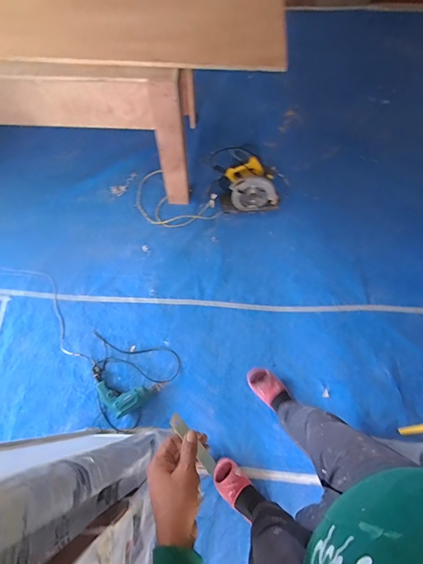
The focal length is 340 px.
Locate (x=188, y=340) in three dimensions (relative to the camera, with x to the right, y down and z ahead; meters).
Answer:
(-0.104, 0.262, 1.498)

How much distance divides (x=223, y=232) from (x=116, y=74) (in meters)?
0.822

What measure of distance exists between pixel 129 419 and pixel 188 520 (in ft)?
3.403

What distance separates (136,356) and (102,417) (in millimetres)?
276

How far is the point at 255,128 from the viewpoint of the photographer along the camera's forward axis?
2073 mm

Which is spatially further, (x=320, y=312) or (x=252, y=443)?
(x=320, y=312)

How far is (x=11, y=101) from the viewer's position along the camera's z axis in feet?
4.064

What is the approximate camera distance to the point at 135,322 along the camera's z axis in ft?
5.043

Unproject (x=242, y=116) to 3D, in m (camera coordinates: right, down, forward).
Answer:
(0.192, -1.017, 2.066)

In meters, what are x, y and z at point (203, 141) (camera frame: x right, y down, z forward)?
(-0.048, -0.870, 2.081)

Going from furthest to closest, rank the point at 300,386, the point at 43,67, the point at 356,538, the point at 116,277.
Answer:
the point at 116,277, the point at 300,386, the point at 43,67, the point at 356,538

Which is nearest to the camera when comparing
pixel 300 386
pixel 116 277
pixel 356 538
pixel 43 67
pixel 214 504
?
pixel 356 538

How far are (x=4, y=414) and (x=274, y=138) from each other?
200.3 cm

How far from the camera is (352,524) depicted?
0.320 m

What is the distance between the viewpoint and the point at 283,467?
1329 mm

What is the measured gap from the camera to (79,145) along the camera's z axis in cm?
177.0

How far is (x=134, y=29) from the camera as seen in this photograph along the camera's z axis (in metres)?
1.352

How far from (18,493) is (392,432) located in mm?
1392

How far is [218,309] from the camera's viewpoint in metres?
1.556

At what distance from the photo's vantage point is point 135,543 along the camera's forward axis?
0.681m

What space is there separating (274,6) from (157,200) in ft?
3.086

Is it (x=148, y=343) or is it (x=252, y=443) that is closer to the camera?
(x=252, y=443)

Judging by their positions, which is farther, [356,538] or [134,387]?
[134,387]
